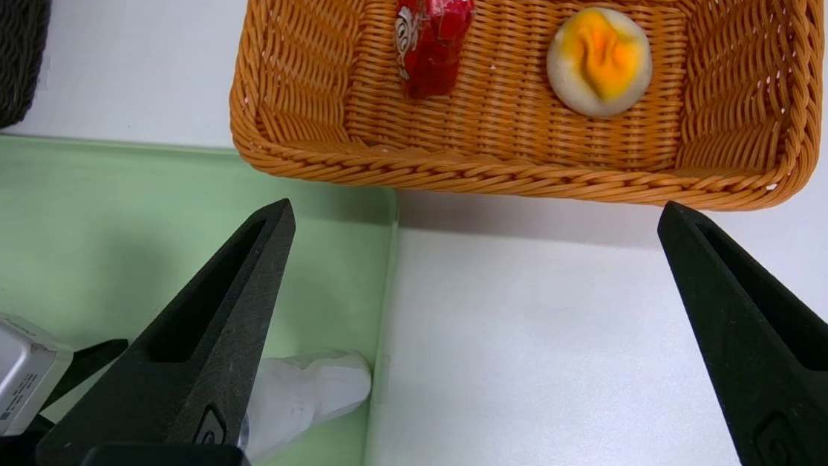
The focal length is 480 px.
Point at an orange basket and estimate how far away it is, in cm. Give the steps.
Location: (518, 180)
Edges: (230, 89), (823, 89)
Span in pixels = 823 - 230 = 593 px
Real span: about 29.6 cm
Distance from the camera = focal length * real span / span in pixels = 480 * 29.6 / 593 = 24.0 cm
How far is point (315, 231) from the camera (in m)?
0.335
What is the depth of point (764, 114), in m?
0.241
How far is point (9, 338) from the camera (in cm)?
18.7
